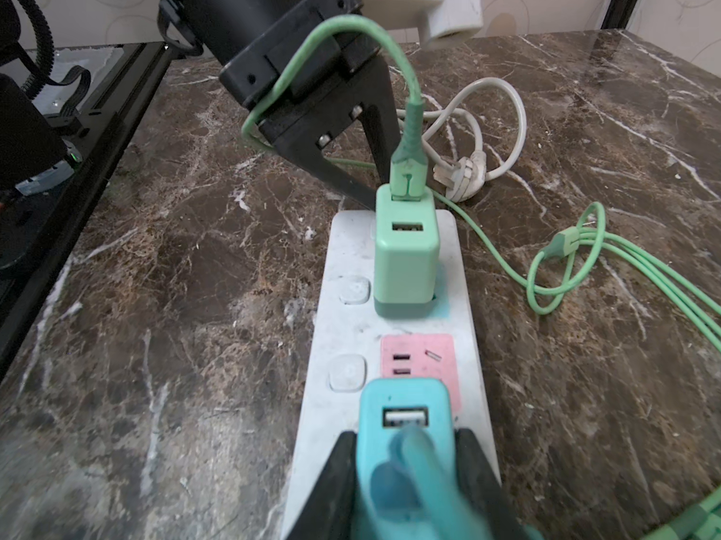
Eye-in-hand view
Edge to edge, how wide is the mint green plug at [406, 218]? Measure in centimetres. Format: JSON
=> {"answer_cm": 2.5}
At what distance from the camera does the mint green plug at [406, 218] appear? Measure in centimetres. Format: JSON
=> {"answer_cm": 13.1}
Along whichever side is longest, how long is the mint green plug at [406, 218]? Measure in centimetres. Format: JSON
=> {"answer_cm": 5.0}
